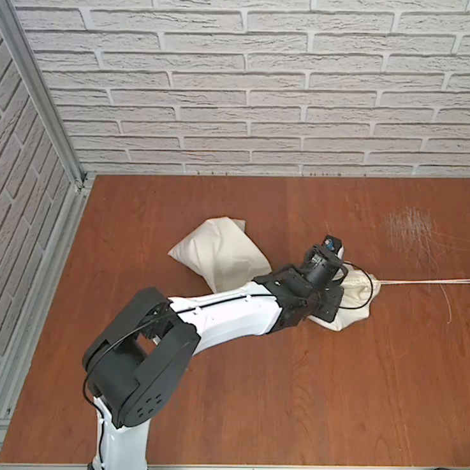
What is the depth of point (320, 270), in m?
0.72
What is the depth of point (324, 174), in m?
1.27
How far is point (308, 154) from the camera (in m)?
1.21
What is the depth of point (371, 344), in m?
0.94
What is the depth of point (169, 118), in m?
1.12
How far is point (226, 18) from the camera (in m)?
0.93
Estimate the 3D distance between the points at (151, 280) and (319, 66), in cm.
60.2
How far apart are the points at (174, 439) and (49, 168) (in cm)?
71.1
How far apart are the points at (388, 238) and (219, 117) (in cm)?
50.2
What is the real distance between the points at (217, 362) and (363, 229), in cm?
47.2
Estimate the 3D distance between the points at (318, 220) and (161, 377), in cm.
72.3
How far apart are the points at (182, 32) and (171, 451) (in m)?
0.81
